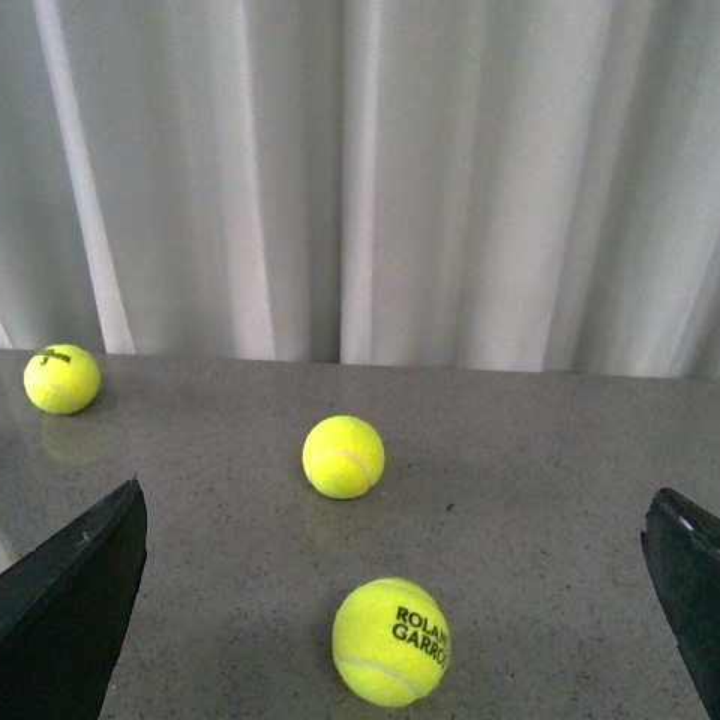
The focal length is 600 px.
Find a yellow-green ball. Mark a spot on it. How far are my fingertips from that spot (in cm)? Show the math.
Where the fingertips would meet: at (383, 501), depth ~ 10.0 cm
Yellow-green ball: at (390, 630), depth ~ 32.3 cm
Ahead = object depth - fingertip depth = 32.3 - 10.0 = 22.3 cm
Right of the fingertips ~ 2.1 cm
Down from the fingertips ~ 12.1 cm
Straight-line distance = sqrt(ahead**2 + right**2 + down**2) = sqrt(22.3**2 + 2.1**2 + 12.1**2) = 25.5 cm
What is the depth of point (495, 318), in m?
0.66
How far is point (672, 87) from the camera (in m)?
0.54
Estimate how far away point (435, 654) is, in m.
0.33
